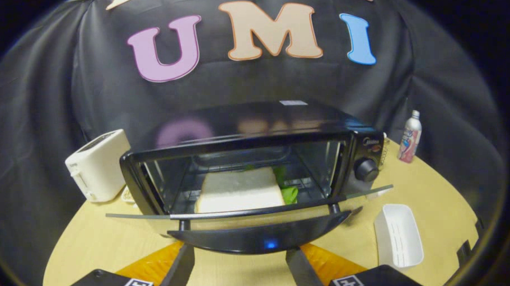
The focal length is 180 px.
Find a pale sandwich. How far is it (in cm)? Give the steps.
Position in the image: (240, 190)
Endpoints: (200, 194), (279, 186)
Span in the image = sqrt((279 - 200)**2 + (194 - 186)**2) = 79 px
Actual span ~ 10.6 cm
Distance from the camera = focal length * actual span / span in the image = 180 * 10.6 / 79 = 24.2 cm
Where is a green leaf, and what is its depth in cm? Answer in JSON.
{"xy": [289, 192], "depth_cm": 22.8}
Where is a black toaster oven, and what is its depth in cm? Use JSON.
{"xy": [265, 128], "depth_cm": 20.8}
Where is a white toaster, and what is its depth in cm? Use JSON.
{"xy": [98, 165], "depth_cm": 35.7}
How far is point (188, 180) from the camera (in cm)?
35.0
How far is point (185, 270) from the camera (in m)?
0.107
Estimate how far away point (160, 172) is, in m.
0.244
